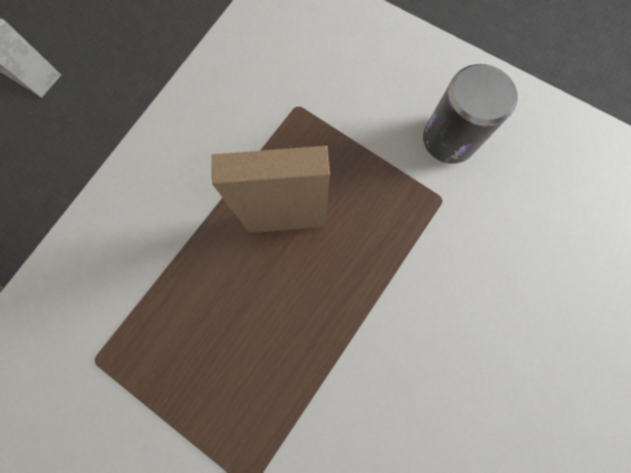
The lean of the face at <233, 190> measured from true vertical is 0 degrees.
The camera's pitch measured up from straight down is 12 degrees.
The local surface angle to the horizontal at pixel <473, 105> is 0 degrees.
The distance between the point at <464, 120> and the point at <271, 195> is 225 mm.
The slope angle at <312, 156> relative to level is 0 degrees.
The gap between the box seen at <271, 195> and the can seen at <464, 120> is 159 mm.
